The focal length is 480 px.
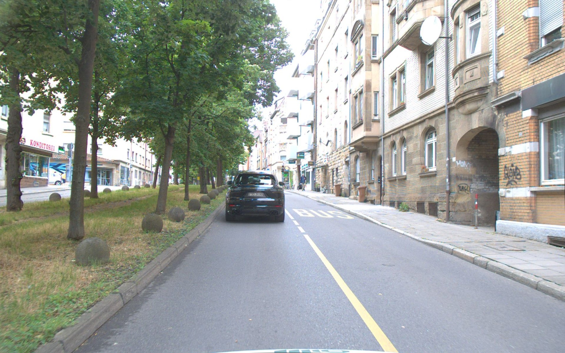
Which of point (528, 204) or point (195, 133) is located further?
point (195, 133)

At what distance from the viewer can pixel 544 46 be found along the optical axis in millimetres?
11145

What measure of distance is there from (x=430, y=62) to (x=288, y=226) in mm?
9649

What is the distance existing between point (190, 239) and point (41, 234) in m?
3.01

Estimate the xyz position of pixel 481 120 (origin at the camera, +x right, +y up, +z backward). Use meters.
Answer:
(6.01, 1.56, -14.70)

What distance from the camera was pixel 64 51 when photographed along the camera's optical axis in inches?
357

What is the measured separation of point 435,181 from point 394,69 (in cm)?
754

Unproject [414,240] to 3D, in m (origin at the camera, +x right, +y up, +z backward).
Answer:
(3.35, -1.69, -12.52)

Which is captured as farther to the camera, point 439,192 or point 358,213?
point 358,213

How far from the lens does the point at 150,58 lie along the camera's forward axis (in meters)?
17.3

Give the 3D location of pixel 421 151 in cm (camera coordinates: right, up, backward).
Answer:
(559, 86, -1971)

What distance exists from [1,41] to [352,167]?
26.2 meters

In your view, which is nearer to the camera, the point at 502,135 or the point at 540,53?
the point at 540,53

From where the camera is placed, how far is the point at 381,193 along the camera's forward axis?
86.6ft

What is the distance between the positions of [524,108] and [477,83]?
2452 millimetres

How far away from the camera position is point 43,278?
20.1ft

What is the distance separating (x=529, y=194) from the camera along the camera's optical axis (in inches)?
473

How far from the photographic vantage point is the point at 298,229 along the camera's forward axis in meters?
13.8

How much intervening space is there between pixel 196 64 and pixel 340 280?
7.46 m

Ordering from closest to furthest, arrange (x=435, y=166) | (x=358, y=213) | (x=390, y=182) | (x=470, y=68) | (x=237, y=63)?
(x=470, y=68) < (x=237, y=63) < (x=435, y=166) < (x=358, y=213) < (x=390, y=182)

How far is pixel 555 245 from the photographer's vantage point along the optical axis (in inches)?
415

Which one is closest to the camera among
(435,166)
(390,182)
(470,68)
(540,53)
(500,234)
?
(540,53)

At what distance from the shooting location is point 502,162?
13.3 metres
